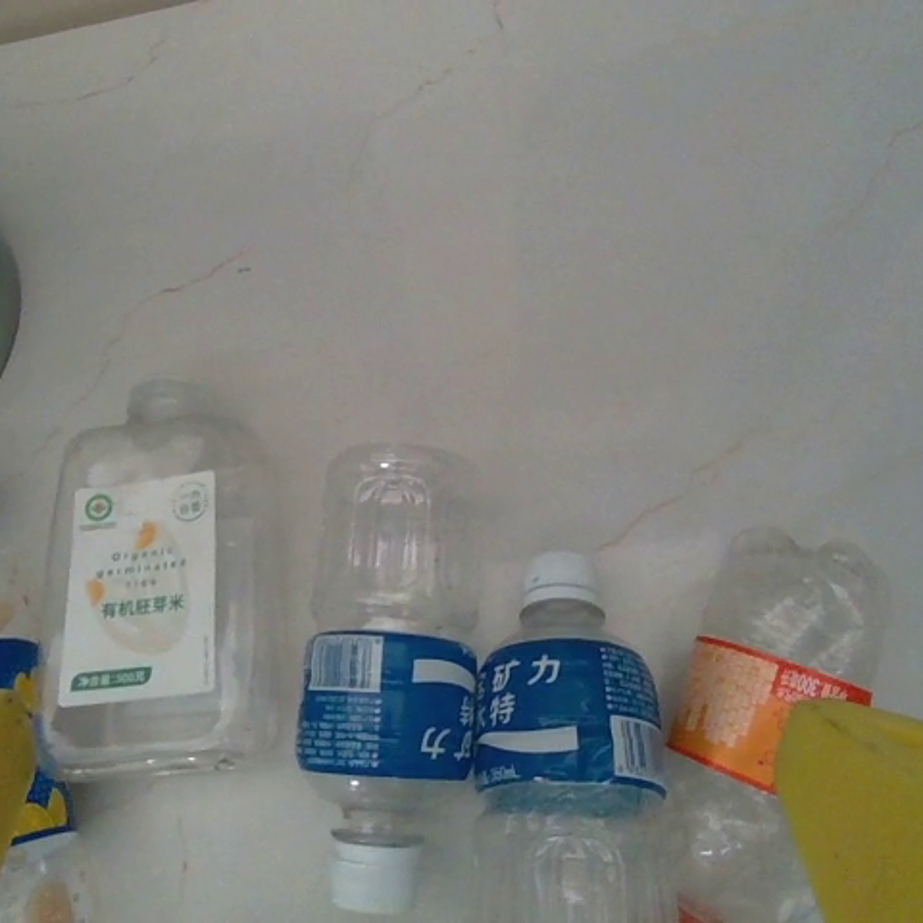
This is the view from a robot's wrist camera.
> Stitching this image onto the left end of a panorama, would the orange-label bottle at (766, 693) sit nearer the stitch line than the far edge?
yes
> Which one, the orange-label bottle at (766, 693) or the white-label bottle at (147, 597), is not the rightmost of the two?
the white-label bottle
